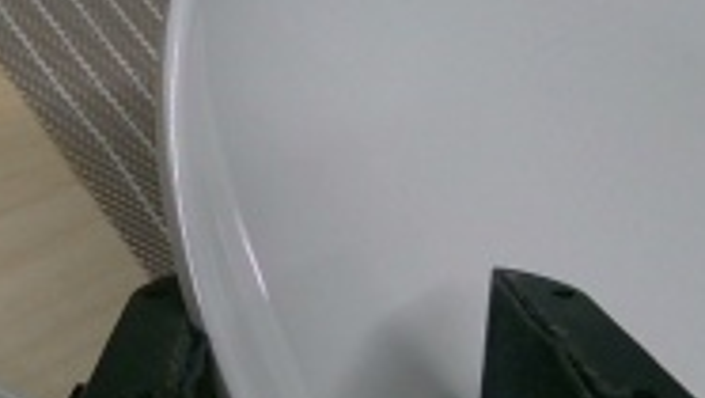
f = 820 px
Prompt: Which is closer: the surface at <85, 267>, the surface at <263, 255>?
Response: The surface at <263, 255>, I think.

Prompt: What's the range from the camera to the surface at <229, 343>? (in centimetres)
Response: Its depth is about 8.8cm.

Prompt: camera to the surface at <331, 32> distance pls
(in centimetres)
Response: About 13.1cm from the camera.

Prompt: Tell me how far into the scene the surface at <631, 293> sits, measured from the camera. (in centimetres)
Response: 15.8cm or so.

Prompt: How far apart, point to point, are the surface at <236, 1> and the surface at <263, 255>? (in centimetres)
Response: My estimate is 3.8cm.

